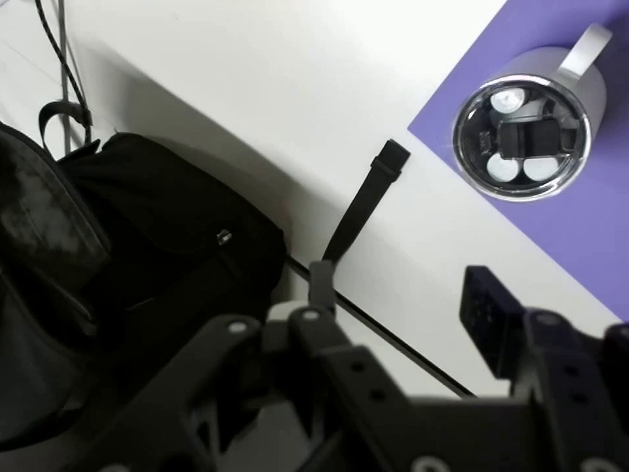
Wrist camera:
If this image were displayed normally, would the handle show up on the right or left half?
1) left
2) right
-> 2)
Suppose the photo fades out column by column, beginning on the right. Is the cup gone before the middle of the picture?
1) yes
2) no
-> 1)
